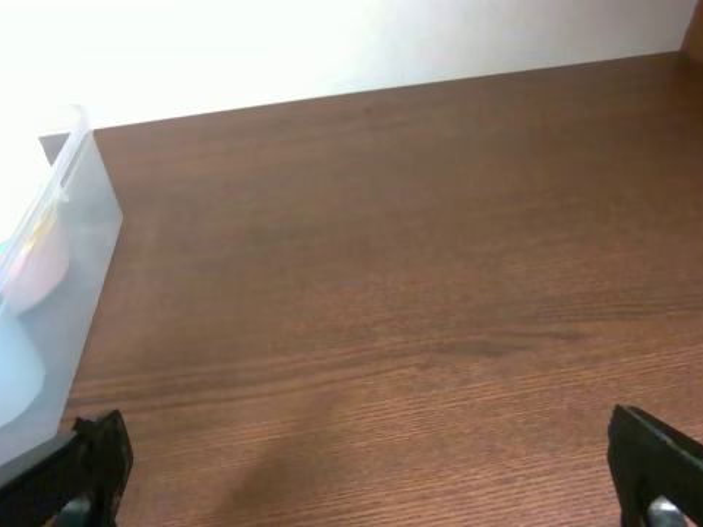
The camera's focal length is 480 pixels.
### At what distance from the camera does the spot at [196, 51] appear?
53.6 cm

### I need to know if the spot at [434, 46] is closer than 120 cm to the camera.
Yes

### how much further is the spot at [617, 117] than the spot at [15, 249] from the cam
26.0 cm

